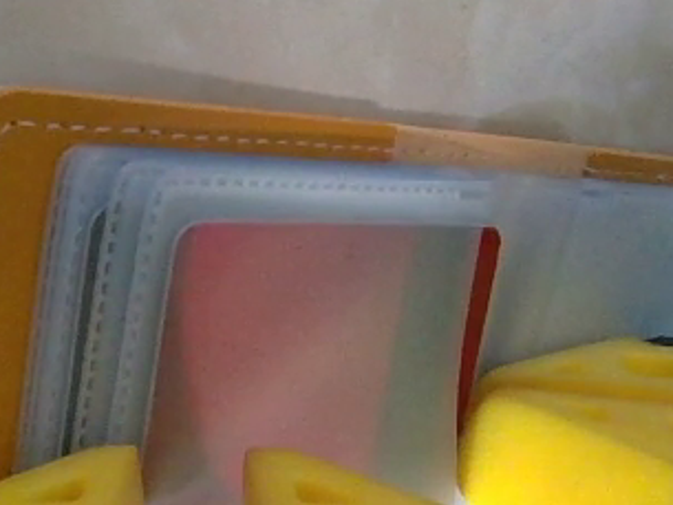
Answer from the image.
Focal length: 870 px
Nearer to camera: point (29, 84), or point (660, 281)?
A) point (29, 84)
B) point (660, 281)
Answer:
A
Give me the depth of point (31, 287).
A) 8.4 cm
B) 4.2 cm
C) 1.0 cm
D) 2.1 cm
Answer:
A
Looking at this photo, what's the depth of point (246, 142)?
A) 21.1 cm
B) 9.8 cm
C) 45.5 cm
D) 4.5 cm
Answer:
B
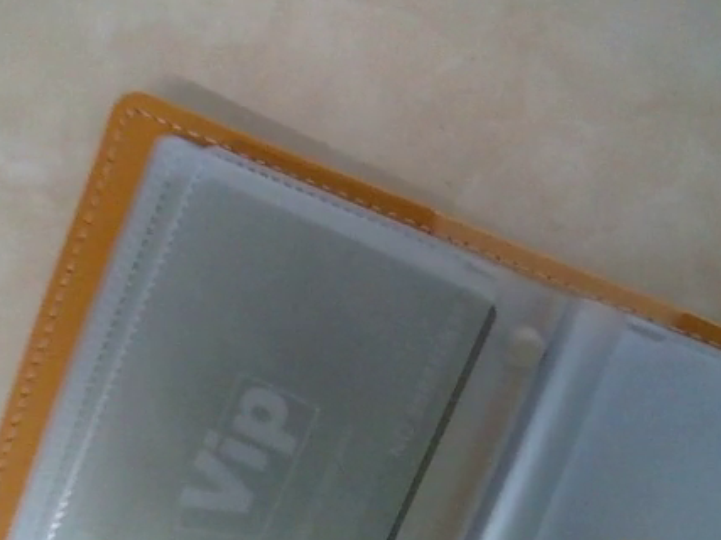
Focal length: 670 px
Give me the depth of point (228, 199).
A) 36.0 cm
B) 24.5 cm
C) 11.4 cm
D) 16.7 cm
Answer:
C
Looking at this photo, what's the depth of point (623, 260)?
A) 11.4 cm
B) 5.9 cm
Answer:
A
